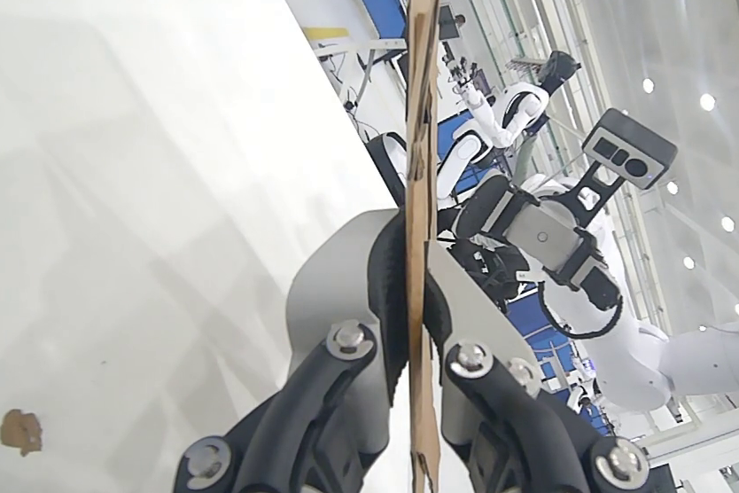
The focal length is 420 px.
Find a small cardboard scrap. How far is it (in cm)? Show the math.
Pixel: (22, 431)
Endpoints: (20, 410), (20, 455)
Apparent size = 455 - 410 = 45 px
True size: about 1.3 cm
Distance from the camera = focal length * true size / apparent size = 420 * 1.3 / 45 = 12.1 cm
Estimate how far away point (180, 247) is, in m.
0.209
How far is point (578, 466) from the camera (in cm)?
6.9
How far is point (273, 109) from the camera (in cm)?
38.7
